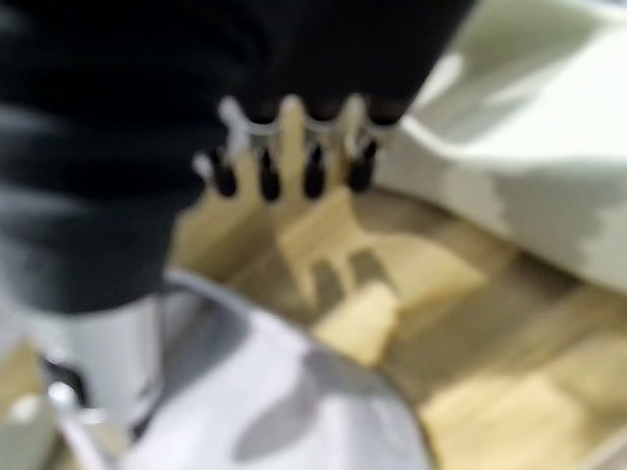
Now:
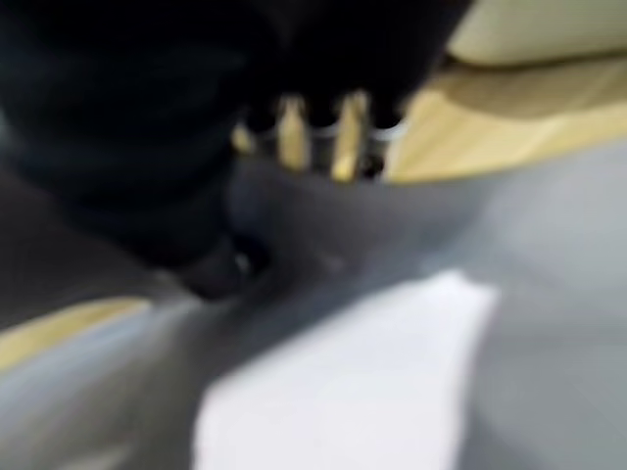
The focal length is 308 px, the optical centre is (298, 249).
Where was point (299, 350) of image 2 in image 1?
[228, 356]
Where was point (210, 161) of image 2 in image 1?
on the gripper
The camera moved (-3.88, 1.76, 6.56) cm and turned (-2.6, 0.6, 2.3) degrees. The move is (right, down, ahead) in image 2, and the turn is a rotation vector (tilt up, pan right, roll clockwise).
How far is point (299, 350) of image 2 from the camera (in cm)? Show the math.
In image 1: (228, 356)
Lens distortion: small
Without the rotation = (228, 356) rotated by (2.6, -0.6, -2.3) degrees = (230, 344)
Parallax in x = 230 - 299 = -69 px
Pixels from centre = 230 - 298 = -68 px
Depth = (focal length * move right - pixels from centre * move ahead) / parallax = (308 * (-3.88) - (-68) * 6.56) / (-69) = (-1195.04 - (-446.08)) / (-69) = -748.96 / (-69) = 10.9 cm
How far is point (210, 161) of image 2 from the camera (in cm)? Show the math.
In image 1: it moves with the camera, so can't triangulate
Estimated depth ~ 6.2 cm
